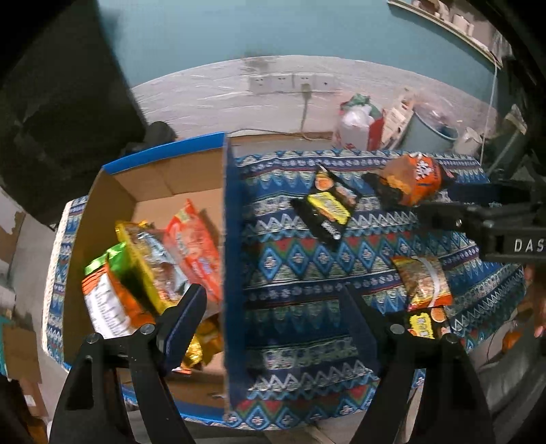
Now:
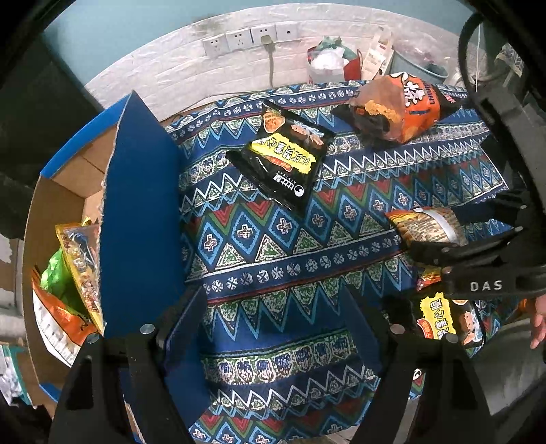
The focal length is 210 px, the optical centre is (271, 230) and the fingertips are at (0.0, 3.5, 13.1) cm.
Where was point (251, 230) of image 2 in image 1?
[302, 257]
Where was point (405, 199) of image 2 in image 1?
[405, 248]
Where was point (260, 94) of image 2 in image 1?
[310, 152]
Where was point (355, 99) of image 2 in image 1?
[380, 171]
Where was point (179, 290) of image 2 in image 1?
[239, 295]
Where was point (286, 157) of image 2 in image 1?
[331, 210]
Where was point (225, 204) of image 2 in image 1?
[284, 236]
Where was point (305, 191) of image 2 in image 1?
[340, 236]
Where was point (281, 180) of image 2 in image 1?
[326, 227]
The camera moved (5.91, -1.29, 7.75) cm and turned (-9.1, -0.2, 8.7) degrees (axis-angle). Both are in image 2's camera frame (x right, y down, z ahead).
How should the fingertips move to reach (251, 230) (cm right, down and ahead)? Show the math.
Same point in image 1: (302, 257)
Lens distortion: small
With the camera's turn undone = (302, 257) rotated by (9.1, 0.2, -8.7) degrees = (304, 219)
Disparity in x = 304 - 251 = 53 px
Pixels from centre = 304 - 271 = 33 px
Depth = (focal length * move right - pixels from centre * move ahead) / disparity = (210 * 5.91 - 33 * 7.75) / 53 = (1241.1 - 255.75) / 53 = 985.35 / 53 = 18.6 cm
Right of the camera = (x - centre x) * depth / focal length = (251 - 271) * 18.6 / 210 = -1.8 cm
Down from the camera = (y - centre y) * depth / focal length = (230 - 230) * 18.6 / 210 = 0.0 cm
From the fingertips = (right, down, depth) - fingertips = (-1.8, 0.0, 18.6) - (0.0, 3.5, 13.1) = (-1.8, -3.5, 5.5) cm
Would closing now pinch that exact spot? no
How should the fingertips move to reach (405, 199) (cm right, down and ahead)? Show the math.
Same point in image 1: (405, 248)
Lens distortion: too large to triangulate
Depth ≈ 20.3 cm
Right of the camera ≈ 15.3 cm
Down from the camera ≈ -3.6 cm
From the fingertips = (right, down, depth) - fingertips = (15.3, -3.6, 20.3) - (0.0, 3.5, 13.1) = (15.3, -7.1, 7.2) cm
Would closing now pinch that exact spot? no
